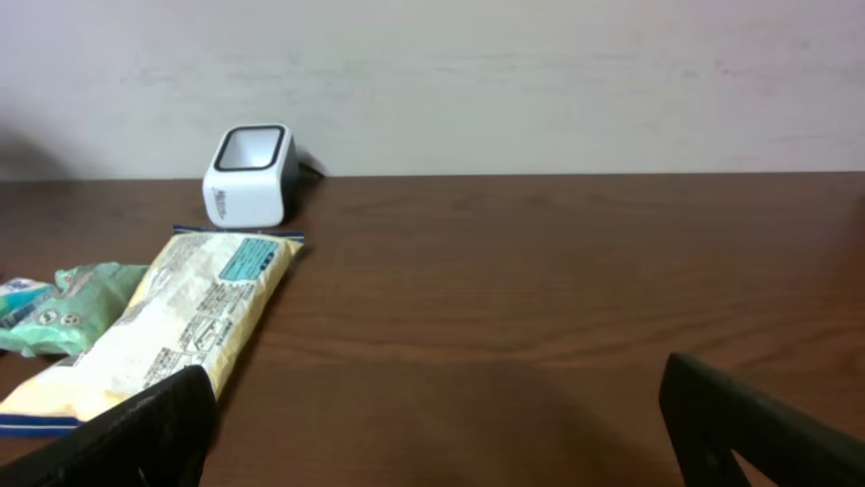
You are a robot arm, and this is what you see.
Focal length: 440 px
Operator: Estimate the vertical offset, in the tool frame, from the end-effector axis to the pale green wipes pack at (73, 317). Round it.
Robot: down 0.12 m
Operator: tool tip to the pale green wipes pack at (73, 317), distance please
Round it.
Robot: around 0.36 m
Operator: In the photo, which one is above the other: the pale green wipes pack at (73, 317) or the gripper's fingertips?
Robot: the pale green wipes pack at (73, 317)
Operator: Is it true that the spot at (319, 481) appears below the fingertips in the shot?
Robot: yes
